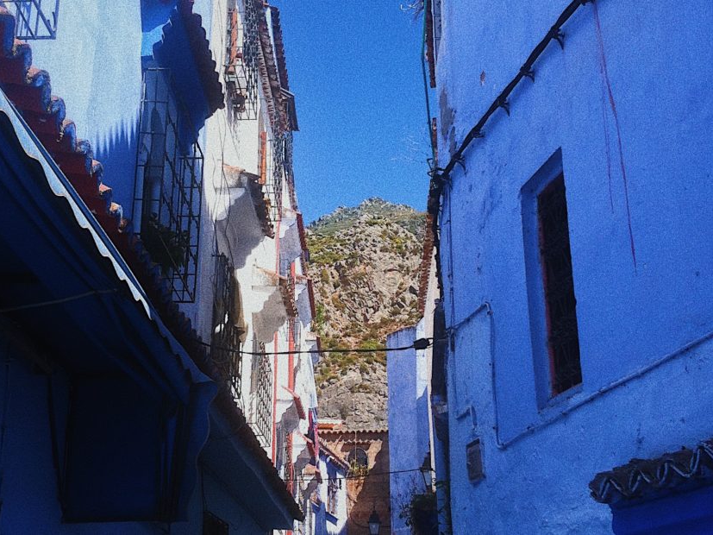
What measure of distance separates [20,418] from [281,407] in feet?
44.3

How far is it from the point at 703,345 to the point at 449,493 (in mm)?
6239

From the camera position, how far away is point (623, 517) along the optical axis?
17.9ft

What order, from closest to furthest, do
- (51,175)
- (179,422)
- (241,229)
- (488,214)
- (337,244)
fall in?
(51,175) → (179,422) → (488,214) → (241,229) → (337,244)

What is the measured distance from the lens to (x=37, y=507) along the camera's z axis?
17.3ft

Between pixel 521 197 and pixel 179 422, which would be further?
pixel 521 197

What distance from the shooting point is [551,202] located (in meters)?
7.78

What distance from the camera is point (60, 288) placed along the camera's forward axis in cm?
457

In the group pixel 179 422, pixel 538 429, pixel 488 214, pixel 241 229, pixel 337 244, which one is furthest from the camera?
pixel 337 244

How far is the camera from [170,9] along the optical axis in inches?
326

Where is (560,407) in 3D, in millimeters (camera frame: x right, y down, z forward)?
(1518, 1041, 6993)

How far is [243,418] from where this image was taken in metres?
8.25

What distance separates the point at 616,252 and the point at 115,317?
3298 mm

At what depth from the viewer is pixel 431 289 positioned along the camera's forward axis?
1992 cm

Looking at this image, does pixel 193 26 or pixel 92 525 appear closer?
pixel 92 525

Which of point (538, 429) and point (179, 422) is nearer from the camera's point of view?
point (179, 422)

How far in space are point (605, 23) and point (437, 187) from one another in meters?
4.41

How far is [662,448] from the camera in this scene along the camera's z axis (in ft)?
18.0

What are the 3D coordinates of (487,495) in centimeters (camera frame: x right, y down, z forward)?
(122, 212, 874)

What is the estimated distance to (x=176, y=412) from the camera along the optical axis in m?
5.78

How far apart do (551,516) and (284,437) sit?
13.3 meters

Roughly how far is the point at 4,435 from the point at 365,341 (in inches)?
2197

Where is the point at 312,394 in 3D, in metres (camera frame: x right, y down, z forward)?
(-1.48, 4.28, 31.54)
